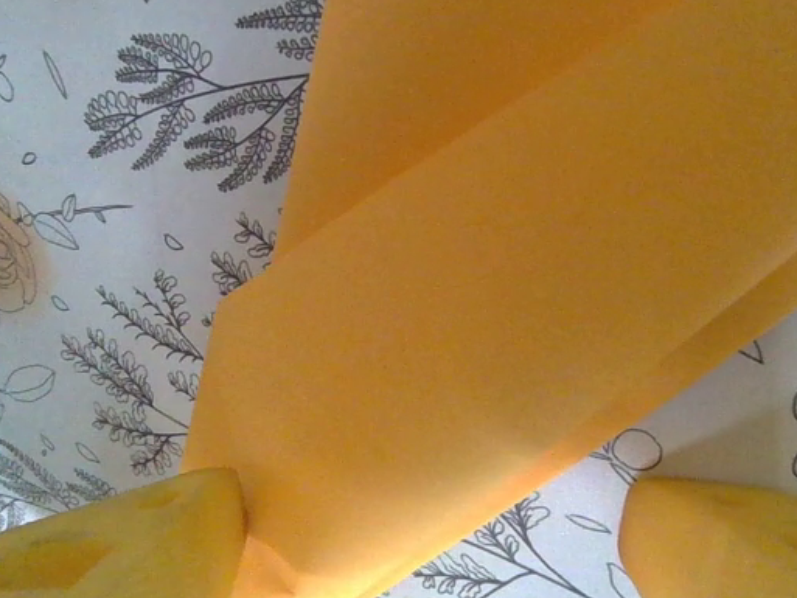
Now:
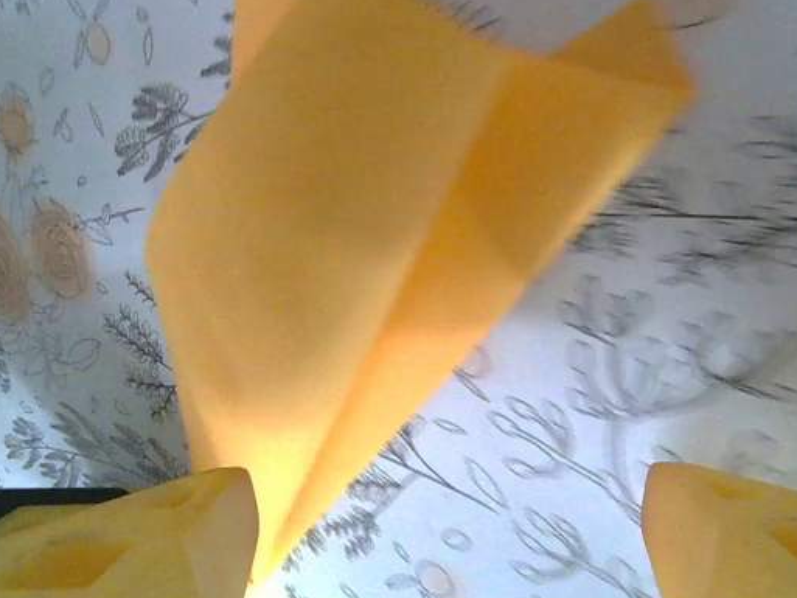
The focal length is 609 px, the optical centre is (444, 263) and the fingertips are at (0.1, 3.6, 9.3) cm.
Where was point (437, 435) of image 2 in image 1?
[569, 533]
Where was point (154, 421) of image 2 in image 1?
[136, 473]
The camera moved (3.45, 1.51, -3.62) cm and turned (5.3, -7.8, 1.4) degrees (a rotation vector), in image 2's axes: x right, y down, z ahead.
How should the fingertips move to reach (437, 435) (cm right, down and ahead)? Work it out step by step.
In image 1: (569, 533)
Lens distortion: small
Without the rotation = (569, 533) rotated by (-5.3, 7.8, -1.4) degrees = (675, 612)
Parallax in x = 675 − 437 = 238 px
Pixels from centre = 675 − 444 = 231 px
Depth = (focal length × move right − pixels from centre × move ahead) / parallax = (609 × 3.45 − 231 × (-3.62)) / 238 = (2101.05 − (-836.22)) / 238 = 2937.27 / 238 = 12.3 cm
Right of the camera = (x − centre x) × depth / focal length = (437 − 444) × 12.3 / 609 = -0.1 cm
Down from the camera = (y − centre y) × depth / focal length = (435 − 263) × 12.3 / 609 = 3.5 cm
From the fingertips = (right, down, depth) − fingertips = (-0.1, 3.5, 12.3) − (0.1, 3.6, 9.3) = (-0.2, -0.1, 3.0) cm
Between the fingers? no
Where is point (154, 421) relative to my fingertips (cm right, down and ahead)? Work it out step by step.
In image 1: (136, 473)
Lens distortion: small
Without the rotation = (136, 473) rotated by (-5.3, 7.8, -1.4) degrees = (231, 531)
Parallax in y = 531 − 421 = 110 px
Pixels from centre = 531 − 263 = 268 px
Depth = (focal length × move down − pixels from centre × move ahead) / parallax = (609 × 1.51 − 268 × (-3.62)) / 110 = (919.59 − (-970.16)) / 110 = 1889.75 / 110 = 17.2 cm
Right of the camera = (x − centre x) × depth / focal length = (154 − 444) × 17.2 / 609 = -8.2 cm
Down from the camera = (y − centre y) × depth / focal length = (421 − 263) × 17.2 / 609 = 4.5 cm
From the fingertips = (right, down, depth) − fingertips = (-8.2, 4.5, 17.2) − (0.1, 3.6, 9.3) = (-8.3, 0.9, 7.9) cm
Between the fingers? no
